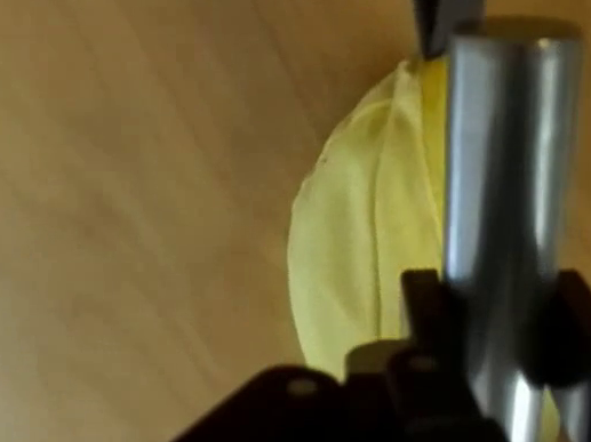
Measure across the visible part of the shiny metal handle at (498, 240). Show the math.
Real size ≈ 2.0 cm
Opposite edges: (444, 235), (555, 246)
Apparent size = sqrt((555 - 444)^2 + (246 - 235)^2) = 112 px
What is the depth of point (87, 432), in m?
0.36
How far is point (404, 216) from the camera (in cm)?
22.9
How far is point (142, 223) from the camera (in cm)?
30.5
